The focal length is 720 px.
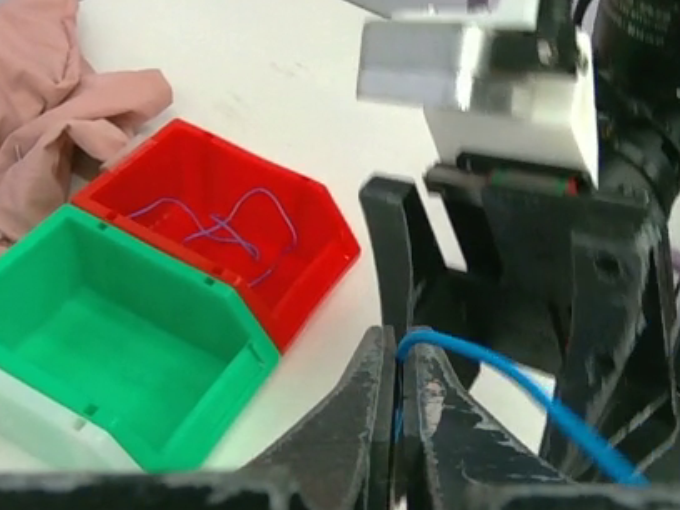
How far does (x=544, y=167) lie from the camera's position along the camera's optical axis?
0.220 m

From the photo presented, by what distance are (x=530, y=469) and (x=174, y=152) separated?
0.550 m

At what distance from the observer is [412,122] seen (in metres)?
0.746

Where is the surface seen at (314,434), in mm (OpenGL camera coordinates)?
(-3, -22, -90)

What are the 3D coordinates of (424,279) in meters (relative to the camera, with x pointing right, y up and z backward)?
(0.031, -0.009, -0.258)

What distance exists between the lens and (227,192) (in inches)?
23.75

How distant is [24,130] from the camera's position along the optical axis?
1.977 ft

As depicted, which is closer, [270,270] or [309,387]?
[309,387]

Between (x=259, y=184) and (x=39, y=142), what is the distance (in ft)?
0.531

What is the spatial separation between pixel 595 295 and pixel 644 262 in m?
0.018

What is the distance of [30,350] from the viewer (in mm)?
530

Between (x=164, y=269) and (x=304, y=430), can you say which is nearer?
(x=304, y=430)

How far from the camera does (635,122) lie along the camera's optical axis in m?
0.256

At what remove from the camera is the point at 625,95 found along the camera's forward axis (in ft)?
0.830

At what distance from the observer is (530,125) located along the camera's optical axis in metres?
0.204

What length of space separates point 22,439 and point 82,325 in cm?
10.1

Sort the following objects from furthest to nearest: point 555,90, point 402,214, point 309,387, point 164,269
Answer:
point 309,387 > point 164,269 > point 402,214 > point 555,90

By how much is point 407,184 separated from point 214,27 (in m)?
0.637

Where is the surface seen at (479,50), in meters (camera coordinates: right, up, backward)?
(0.037, 0.054, -0.185)

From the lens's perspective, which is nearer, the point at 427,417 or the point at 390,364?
the point at 427,417

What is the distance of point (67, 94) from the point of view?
64.4 cm

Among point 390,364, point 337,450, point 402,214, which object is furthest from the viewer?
point 402,214

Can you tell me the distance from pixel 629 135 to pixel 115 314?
413 millimetres
